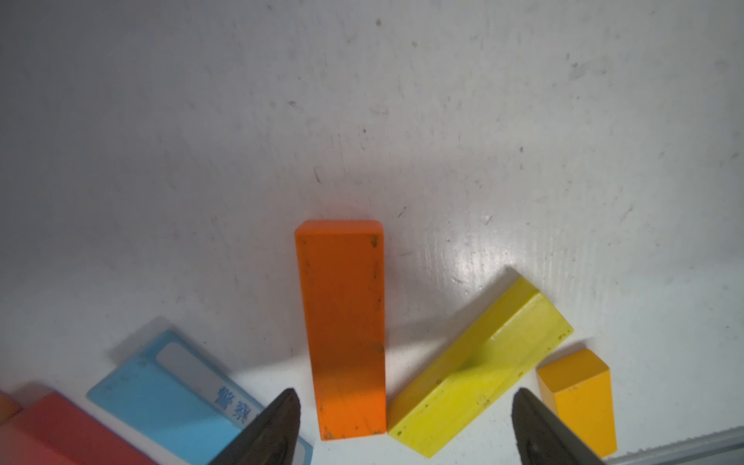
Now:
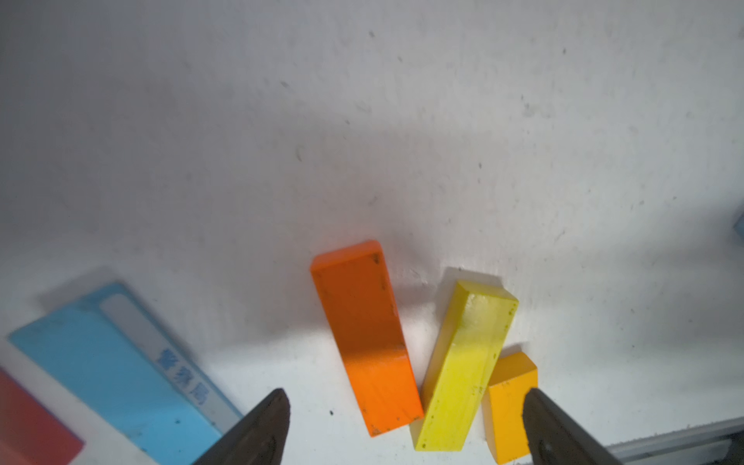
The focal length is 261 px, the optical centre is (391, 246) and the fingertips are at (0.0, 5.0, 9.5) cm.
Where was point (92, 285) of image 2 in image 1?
[149, 335]
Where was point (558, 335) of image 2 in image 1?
[631, 326]
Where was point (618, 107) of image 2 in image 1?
[699, 40]
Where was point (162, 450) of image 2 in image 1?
out of view
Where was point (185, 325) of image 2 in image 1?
[235, 361]
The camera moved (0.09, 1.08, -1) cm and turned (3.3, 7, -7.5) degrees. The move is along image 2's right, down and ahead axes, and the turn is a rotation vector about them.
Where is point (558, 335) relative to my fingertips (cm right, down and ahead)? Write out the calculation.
Same point in image 1: (631, 326)
Lens distortion: small
Without the rotation = (631, 326) rotated by (-3.3, -7, 7.5) degrees = (570, 361)
Shift in y = 361 - 335 = 26 px
Pixels from centre = 361 - 246 = 115 px
Depth = (focal length * move down - pixels from centre * move ahead) / shift = (261 * 1.08 - 115 * (-1)) / 26 = (281.88 - (-115)) / 26 = 396.88 / 26 = 15.3 cm
Right of the camera ≈ 9.7 cm
Down from the camera ≈ 4.9 cm
From the fingertips = (right, down, depth) - fingertips = (9.7, 4.9, 15.3) - (0.0, 5.0, 9.5) = (9.7, -0.1, 5.8) cm
Between the fingers? no
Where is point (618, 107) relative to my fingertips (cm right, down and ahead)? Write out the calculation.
Same point in image 1: (699, 40)
Lens distortion: small
Without the rotation = (699, 40) rotated by (-3.3, -7, 7.5) degrees = (642, 119)
Shift in x = 642 - 618 = 24 px
Pixels from centre = 642 - 391 = 251 px
Depth = (focal length * move right - pixels from centre * move ahead) / shift = (261 * 0.09 - 251 * (-1)) / 24 = (23.49 - (-251)) / 24 = 274.49 / 24 = 11.4 cm
Right of the camera ≈ 9.9 cm
Down from the camera ≈ -5.8 cm
From the fingertips = (right, down, depth) - fingertips = (9.9, -5.8, 11.4) - (0.0, 5.0, 9.5) = (9.9, -10.8, 1.9) cm
Between the fingers? no
